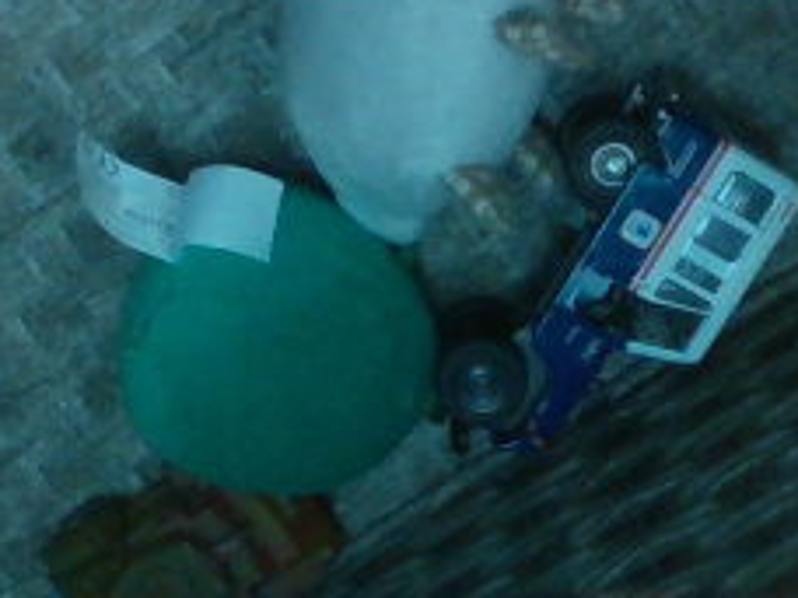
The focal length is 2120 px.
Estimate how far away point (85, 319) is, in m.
0.634
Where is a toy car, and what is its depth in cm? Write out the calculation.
Location: (691, 204)
Endpoints: (508, 448), (705, 126)
Size in the image = √((705 − 508)² + (448 − 126)²) = 377 px
Physical size ≈ 10.8 cm
Depth = focal length × physical size / size in the image = 2120 × 10.8 / 377 = 60.7 cm
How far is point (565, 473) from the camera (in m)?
0.619
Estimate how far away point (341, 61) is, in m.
0.550
